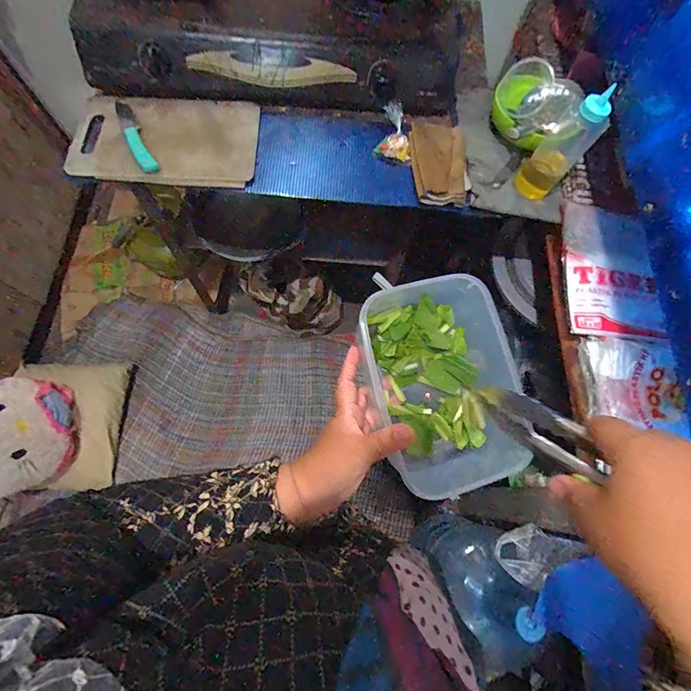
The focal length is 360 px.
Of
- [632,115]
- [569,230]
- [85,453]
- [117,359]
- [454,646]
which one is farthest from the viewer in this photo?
[117,359]

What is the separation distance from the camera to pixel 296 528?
309 millimetres

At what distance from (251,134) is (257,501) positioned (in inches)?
26.41

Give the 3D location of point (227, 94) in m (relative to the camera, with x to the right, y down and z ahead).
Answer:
(-0.222, -0.469, 0.680)

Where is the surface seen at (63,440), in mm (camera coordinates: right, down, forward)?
(-819, 275, 1056)

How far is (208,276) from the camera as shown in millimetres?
1298

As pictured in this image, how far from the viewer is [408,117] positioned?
0.706 m

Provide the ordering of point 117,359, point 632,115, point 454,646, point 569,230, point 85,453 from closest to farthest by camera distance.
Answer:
1. point 454,646
2. point 632,115
3. point 569,230
4. point 85,453
5. point 117,359

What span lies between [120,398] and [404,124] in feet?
3.823

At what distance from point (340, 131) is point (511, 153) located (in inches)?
13.21

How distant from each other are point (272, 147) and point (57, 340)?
1.124 meters

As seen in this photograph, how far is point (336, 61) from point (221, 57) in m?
0.211

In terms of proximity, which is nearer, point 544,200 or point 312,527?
point 312,527

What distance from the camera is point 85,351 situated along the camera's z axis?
1.287 meters

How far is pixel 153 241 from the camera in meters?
1.253

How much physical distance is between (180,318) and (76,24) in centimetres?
84.9

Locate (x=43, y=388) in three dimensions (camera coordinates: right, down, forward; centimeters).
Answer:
(-85.4, 12.1, 102.6)

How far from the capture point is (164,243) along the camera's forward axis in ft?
4.087

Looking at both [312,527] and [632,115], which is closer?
[312,527]

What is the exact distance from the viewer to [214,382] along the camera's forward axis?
125.6cm

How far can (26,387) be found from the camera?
1.002m

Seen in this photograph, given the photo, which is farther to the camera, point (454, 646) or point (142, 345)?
point (142, 345)

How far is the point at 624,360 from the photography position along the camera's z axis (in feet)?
1.750
